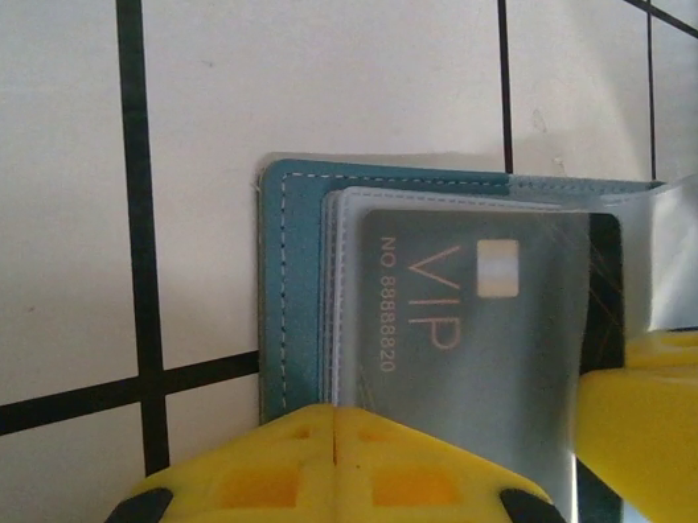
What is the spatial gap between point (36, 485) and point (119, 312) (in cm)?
2.5

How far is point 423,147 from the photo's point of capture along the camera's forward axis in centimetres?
11.9

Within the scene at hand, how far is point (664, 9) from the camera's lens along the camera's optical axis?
0.211 metres

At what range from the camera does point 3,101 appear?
0.065 metres

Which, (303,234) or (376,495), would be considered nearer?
(376,495)

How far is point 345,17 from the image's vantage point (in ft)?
0.339

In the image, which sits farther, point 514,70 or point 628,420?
point 514,70

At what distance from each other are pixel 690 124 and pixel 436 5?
16.9cm

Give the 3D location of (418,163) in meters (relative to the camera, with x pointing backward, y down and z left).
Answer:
(-0.118, -0.022, -0.016)

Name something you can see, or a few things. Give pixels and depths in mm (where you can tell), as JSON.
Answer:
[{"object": "open card holder", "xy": [298, 188], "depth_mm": 92}, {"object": "clear sleeve", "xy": [348, 321]}]

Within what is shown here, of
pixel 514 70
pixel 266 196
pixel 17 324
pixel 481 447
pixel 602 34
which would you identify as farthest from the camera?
pixel 602 34

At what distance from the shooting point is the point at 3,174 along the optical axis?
0.066 meters

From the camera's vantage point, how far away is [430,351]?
103 mm

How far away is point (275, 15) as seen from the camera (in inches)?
3.63

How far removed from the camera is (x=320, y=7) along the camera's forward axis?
0.099 meters

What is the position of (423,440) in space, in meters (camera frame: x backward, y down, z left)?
(-0.079, 0.027, -0.011)

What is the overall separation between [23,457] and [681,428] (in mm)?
104

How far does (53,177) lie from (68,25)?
0.022 meters
